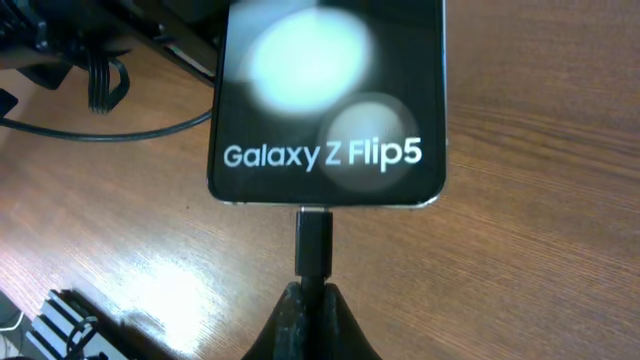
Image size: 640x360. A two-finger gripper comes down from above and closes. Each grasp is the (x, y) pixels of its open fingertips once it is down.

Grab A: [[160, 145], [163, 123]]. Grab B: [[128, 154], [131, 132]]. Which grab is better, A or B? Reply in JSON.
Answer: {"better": "A", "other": "off_balance"}

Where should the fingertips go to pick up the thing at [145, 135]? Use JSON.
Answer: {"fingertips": [[159, 144], [163, 124]]}

